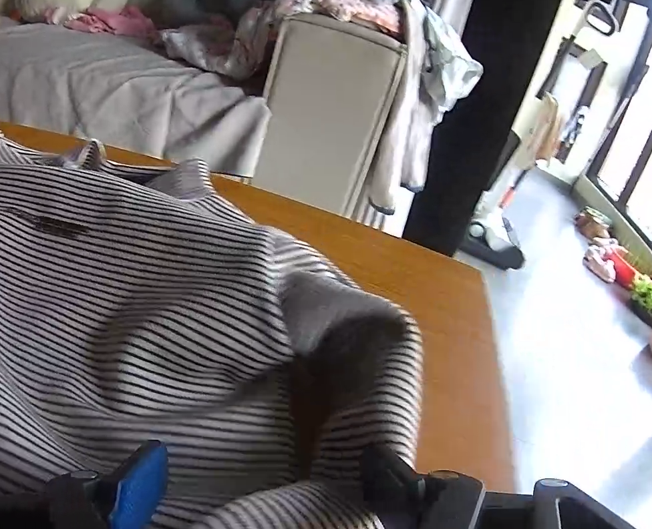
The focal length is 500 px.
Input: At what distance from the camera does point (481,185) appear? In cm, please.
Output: 152.6 cm
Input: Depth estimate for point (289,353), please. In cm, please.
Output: 19.7 cm
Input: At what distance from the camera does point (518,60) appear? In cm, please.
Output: 130.2 cm
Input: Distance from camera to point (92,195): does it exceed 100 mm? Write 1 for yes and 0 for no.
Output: 1
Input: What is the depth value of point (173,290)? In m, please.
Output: 0.208 m
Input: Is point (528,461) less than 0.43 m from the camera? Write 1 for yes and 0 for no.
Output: 0
